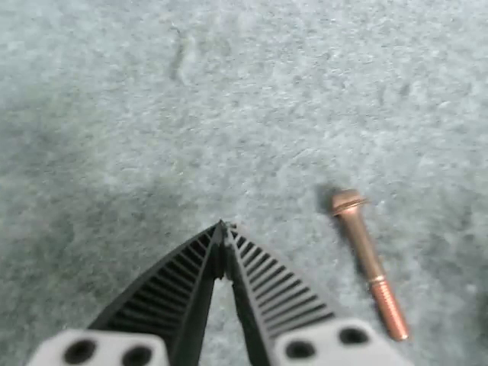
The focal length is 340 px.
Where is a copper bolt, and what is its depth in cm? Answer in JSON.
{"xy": [346, 201], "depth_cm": 17.4}
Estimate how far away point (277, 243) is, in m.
0.17
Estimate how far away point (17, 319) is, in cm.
15.7
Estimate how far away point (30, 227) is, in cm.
17.4
